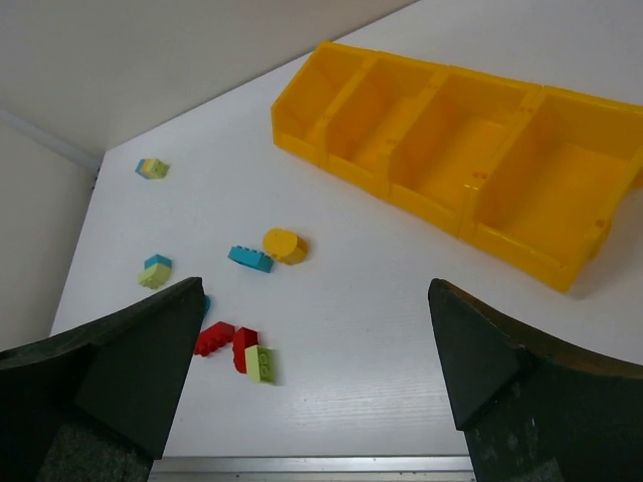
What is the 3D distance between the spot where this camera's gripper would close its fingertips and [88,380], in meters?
0.08

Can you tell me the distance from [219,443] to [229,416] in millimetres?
35

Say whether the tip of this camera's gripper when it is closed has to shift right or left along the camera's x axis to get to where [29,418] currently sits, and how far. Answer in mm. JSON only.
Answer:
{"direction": "left", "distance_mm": 44}

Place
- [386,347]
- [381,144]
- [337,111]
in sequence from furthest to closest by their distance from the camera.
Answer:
[381,144], [337,111], [386,347]

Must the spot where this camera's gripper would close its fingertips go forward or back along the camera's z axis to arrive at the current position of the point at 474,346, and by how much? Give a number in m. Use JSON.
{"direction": "back", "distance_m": 0.047}

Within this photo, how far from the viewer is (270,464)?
1.559ft

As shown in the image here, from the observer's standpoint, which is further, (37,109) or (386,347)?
(37,109)

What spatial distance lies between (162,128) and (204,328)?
54.9cm

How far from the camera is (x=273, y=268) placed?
590mm

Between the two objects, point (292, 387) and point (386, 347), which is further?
point (292, 387)

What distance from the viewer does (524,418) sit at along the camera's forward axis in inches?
3.00

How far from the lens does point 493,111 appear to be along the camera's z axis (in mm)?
491

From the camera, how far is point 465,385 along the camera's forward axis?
0.358 ft

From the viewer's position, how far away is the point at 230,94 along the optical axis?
2.769ft

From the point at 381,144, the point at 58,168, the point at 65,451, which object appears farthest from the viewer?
the point at 58,168

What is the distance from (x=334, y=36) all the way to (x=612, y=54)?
464 mm

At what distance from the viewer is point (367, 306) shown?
494mm

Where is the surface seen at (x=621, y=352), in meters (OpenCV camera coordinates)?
(0.266, 0.105, 0.356)

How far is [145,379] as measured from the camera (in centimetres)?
10.4

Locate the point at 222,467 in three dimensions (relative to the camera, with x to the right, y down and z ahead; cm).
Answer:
(-13.9, 29.6, 50.3)

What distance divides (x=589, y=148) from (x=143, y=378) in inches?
19.23

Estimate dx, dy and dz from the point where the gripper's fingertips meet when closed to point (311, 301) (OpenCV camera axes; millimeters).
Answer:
(-19, 67, 386)

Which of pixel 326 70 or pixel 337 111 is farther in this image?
pixel 326 70

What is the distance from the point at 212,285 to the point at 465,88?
46.8 cm

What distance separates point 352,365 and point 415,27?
0.56 m

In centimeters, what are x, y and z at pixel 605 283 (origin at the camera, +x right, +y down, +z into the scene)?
(27.0, 4.5, 38.3)

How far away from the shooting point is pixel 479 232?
1.378ft
